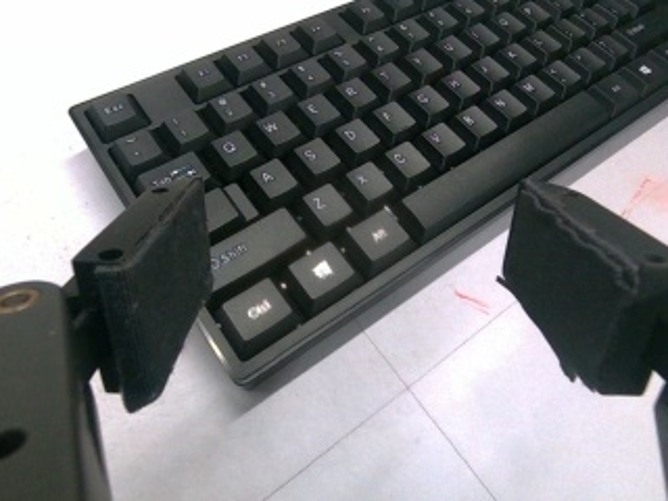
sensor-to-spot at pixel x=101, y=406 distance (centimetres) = 13
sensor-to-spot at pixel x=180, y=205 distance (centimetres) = 9
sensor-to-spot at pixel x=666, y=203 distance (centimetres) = 20
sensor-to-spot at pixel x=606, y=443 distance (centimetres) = 14
